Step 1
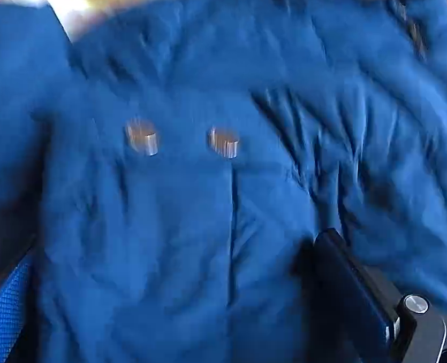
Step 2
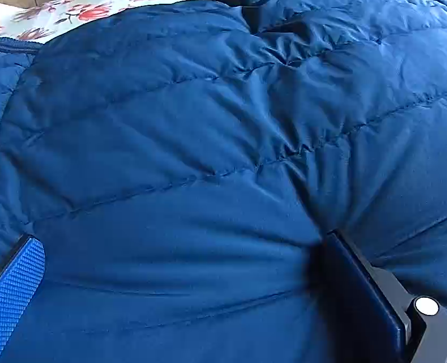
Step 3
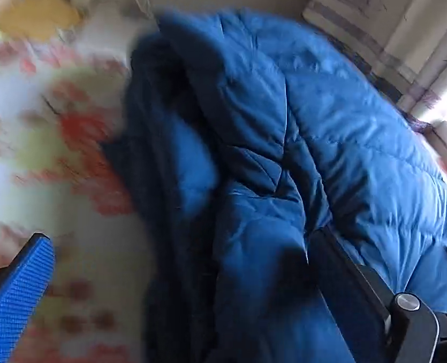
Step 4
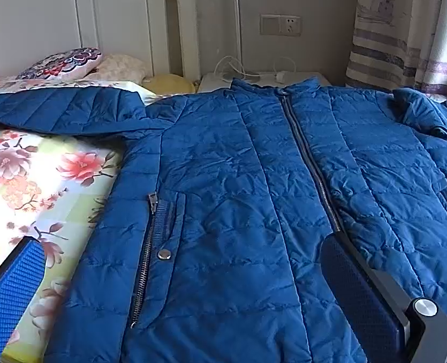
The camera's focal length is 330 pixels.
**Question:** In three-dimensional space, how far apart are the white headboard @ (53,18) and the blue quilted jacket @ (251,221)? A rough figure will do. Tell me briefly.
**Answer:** I'd say 133 centimeters.

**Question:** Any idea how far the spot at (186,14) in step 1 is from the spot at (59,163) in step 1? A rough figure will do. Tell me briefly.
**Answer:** Looks like 14 centimeters.

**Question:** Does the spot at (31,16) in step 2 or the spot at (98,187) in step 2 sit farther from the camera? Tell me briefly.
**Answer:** The spot at (31,16) in step 2 is the farther one.

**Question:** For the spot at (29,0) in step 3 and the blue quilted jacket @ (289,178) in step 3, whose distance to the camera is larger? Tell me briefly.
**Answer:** The spot at (29,0) in step 3 is the more distant one.

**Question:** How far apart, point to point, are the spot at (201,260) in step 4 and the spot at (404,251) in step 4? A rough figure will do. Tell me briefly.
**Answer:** Estimated: 19 centimeters.

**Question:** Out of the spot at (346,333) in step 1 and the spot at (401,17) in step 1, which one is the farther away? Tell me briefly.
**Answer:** The spot at (401,17) in step 1.

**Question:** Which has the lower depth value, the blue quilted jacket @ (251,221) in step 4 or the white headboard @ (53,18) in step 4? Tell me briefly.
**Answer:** Closer: the blue quilted jacket

